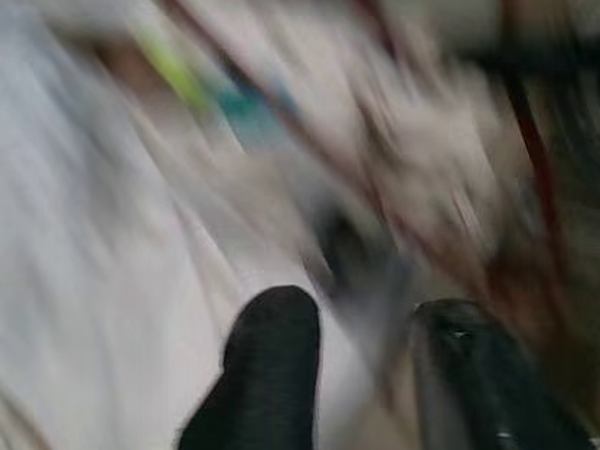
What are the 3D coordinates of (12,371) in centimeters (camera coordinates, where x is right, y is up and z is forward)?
(-10.5, -5.4, 21.1)

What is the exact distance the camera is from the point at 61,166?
0.260m

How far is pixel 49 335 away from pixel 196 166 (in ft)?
0.421

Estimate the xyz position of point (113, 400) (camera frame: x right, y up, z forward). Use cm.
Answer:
(-7.5, -7.0, 22.9)

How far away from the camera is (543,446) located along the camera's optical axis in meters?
0.060

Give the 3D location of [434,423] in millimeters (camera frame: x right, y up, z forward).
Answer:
(19, -28, 79)

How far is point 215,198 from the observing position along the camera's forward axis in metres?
0.317

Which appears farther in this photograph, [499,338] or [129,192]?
[129,192]

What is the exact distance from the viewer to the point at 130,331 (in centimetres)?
25.5

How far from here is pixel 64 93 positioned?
0.284 metres

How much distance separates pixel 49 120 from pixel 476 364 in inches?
9.75

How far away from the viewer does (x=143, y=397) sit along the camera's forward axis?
0.237m

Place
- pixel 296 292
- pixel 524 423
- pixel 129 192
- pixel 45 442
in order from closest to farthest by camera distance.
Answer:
pixel 524 423 < pixel 296 292 < pixel 45 442 < pixel 129 192

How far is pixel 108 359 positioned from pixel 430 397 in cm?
19.0

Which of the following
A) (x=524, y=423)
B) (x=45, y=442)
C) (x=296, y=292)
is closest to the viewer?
(x=524, y=423)

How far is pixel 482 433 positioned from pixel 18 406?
7.64 inches

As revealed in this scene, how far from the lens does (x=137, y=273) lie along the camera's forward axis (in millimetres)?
271

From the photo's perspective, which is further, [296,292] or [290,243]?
[290,243]

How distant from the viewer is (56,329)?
23.2cm

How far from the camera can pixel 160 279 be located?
0.277 metres

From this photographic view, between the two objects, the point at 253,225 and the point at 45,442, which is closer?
the point at 45,442

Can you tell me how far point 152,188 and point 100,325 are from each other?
0.077m

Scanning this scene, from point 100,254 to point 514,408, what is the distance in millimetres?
226
